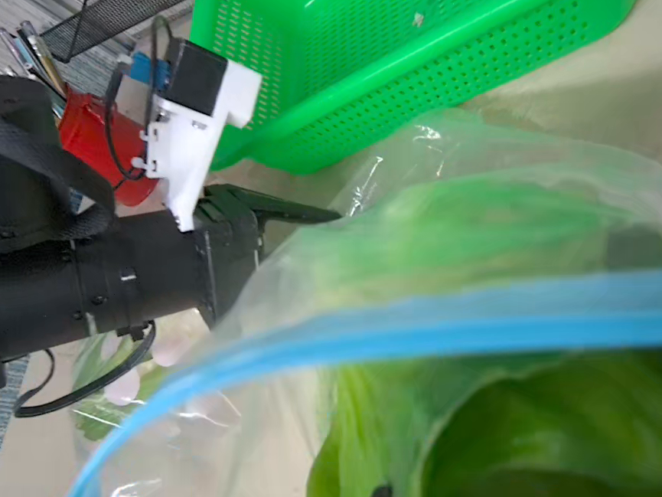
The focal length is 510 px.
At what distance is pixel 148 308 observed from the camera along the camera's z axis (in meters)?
0.299

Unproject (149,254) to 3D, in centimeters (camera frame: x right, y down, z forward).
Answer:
(-9.4, 0.2, 29.1)

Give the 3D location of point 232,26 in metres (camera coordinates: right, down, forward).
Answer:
(-0.089, -0.194, 0.494)

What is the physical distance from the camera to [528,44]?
0.999ft

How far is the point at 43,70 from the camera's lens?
57.4 cm

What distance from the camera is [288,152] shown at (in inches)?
16.15

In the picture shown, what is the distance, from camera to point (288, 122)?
35.1cm

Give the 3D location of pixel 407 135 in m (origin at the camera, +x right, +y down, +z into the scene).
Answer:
(0.059, -0.080, 0.383)

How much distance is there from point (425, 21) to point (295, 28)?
165mm

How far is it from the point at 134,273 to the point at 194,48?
0.372 feet

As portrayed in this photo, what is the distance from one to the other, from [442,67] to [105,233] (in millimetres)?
213

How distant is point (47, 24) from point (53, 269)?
70.0 centimetres

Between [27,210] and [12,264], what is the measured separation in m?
0.030

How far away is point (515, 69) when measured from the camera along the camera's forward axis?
0.329 metres

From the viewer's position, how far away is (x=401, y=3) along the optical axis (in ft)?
1.476

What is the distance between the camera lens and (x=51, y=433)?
630mm

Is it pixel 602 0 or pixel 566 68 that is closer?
pixel 602 0

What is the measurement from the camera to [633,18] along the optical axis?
0.306 meters

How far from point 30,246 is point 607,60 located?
34.3 cm
